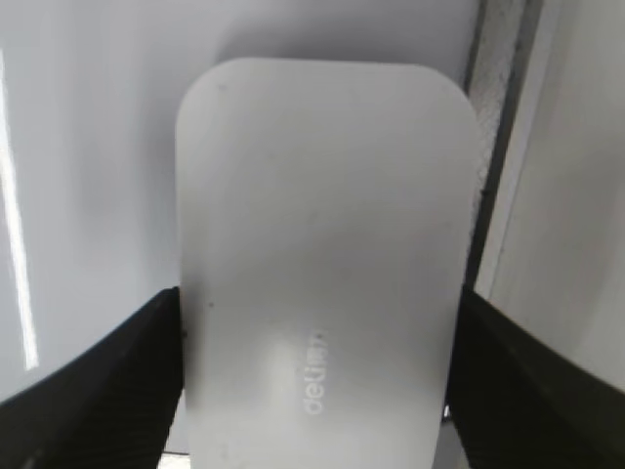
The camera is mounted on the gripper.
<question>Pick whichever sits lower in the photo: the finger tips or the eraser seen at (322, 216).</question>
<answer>the finger tips</answer>
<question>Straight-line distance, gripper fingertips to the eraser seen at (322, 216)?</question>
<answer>1.4 in</answer>
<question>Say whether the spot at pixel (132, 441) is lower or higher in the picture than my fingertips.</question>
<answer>lower</answer>
